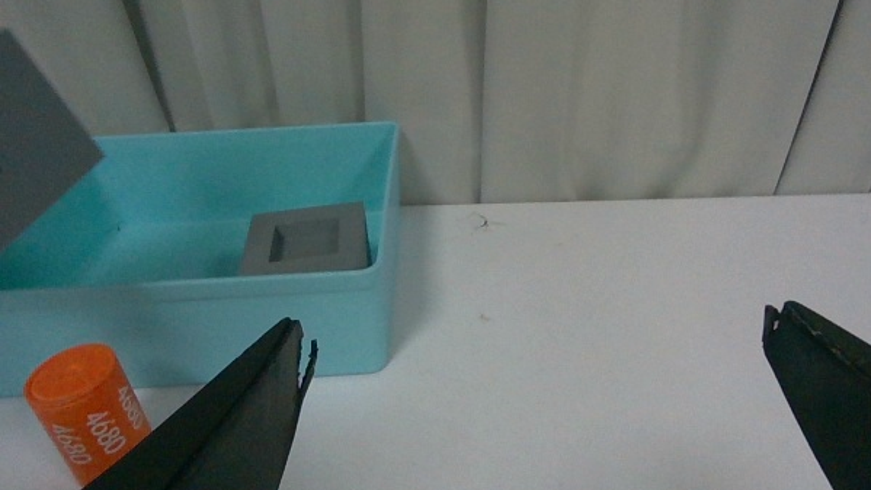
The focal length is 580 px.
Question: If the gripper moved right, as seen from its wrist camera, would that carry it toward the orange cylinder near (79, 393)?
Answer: No.

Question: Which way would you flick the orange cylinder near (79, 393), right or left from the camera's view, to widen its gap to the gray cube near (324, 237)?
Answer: Left.

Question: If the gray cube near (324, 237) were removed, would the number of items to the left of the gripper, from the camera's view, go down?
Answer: Yes.

